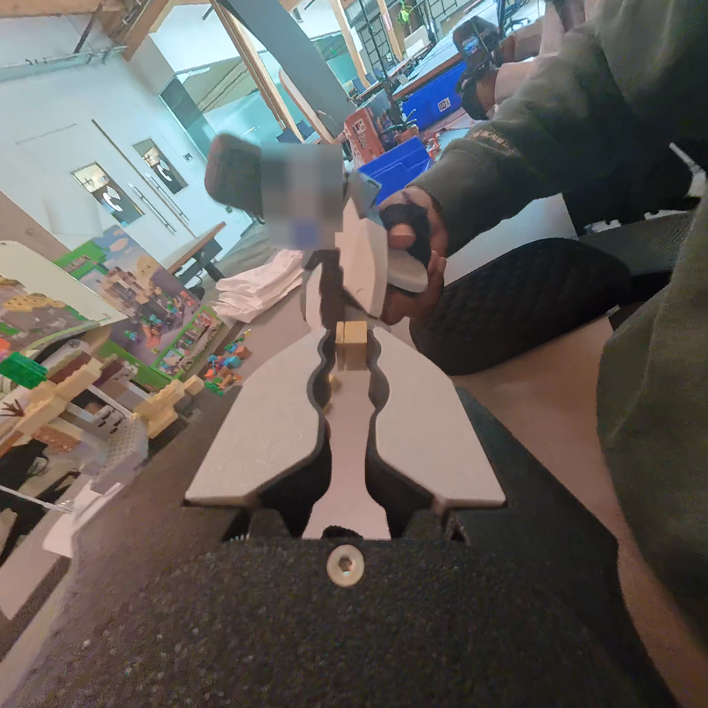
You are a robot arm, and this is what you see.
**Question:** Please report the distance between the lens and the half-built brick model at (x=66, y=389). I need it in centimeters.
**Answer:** Somewhere near 27.2 centimeters.

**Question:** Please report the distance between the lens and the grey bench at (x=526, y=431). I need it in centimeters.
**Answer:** Somewhere near 21.7 centimeters.

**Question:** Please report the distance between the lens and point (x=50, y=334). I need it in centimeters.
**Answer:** Somewhere near 36.8 centimeters.

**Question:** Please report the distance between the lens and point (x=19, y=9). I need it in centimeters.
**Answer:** Somewhere near 325.9 centimeters.

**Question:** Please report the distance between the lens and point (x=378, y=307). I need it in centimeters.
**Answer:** Somewhere near 14.1 centimeters.

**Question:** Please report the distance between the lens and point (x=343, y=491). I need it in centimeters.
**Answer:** Somewhere near 25.5 centimeters.

